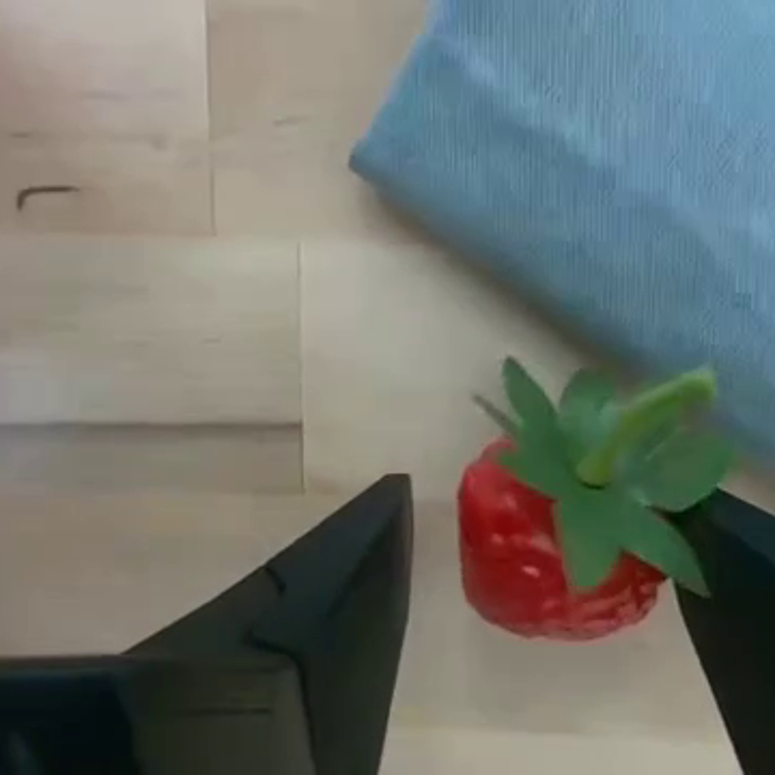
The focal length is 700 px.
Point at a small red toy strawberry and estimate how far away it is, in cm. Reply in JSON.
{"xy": [601, 461], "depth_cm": 9.5}
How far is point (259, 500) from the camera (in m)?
0.125
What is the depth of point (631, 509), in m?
0.095
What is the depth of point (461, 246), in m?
0.111
